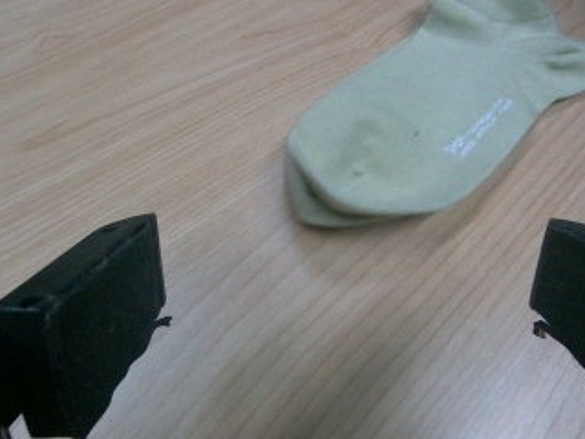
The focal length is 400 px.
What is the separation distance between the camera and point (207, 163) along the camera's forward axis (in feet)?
0.56

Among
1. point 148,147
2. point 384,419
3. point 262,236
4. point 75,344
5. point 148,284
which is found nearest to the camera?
point 75,344

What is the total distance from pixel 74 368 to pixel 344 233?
0.360ft

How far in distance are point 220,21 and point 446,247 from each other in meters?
0.17

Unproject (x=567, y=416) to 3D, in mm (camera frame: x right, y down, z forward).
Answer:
(89, 64, 123)

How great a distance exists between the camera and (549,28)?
0.730 ft

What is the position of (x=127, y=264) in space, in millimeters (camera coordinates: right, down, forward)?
(-32, 9, 77)

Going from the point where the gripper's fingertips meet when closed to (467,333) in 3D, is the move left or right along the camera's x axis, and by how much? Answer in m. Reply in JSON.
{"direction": "right", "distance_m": 0.047}

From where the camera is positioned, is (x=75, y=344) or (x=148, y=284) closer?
(x=75, y=344)

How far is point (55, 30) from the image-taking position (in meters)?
0.22

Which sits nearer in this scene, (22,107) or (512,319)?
(512,319)

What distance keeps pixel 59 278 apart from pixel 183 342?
0.249 feet

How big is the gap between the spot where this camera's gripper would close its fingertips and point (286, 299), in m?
0.04

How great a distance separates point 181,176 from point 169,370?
7.7cm

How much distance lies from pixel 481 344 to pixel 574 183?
93 mm

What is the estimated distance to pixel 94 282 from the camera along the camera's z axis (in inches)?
2.65

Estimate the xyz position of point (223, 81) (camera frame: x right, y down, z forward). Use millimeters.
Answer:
(-34, -68, 198)

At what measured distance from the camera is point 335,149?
165 mm

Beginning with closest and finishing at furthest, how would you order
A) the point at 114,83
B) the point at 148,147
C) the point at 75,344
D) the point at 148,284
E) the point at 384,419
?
the point at 75,344, the point at 148,284, the point at 384,419, the point at 148,147, the point at 114,83

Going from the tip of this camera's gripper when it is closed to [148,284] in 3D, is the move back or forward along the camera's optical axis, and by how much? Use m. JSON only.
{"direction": "back", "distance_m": 0.027}

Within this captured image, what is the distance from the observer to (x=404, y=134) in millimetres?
172

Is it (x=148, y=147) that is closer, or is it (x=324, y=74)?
(x=148, y=147)

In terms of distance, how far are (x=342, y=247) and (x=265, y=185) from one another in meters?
0.04

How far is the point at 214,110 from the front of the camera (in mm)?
187

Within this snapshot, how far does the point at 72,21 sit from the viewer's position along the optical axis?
0.22 metres

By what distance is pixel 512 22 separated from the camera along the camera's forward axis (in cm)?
22.5

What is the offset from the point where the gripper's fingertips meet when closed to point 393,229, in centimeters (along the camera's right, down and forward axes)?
(2.6, -0.4, 4.5)
